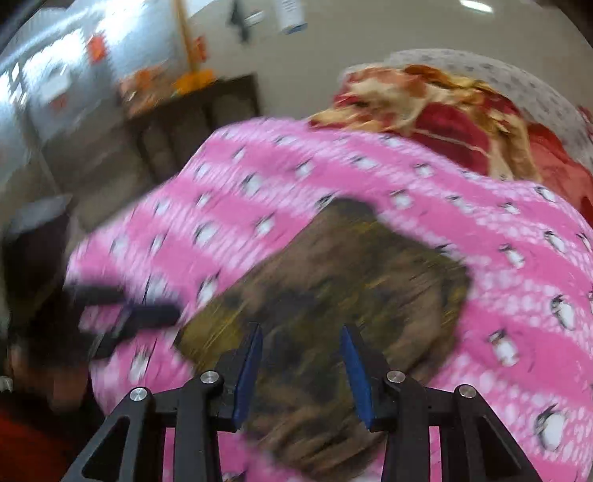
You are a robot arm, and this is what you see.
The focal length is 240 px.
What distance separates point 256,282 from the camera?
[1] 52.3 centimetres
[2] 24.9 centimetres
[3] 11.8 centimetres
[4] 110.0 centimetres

2

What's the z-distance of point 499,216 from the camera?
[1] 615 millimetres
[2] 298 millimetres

2

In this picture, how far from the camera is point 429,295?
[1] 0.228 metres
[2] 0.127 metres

1

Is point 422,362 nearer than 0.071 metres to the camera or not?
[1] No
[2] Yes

1

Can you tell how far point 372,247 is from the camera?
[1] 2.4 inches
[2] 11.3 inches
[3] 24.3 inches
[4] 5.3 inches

2

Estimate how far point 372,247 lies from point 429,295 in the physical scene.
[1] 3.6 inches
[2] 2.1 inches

1

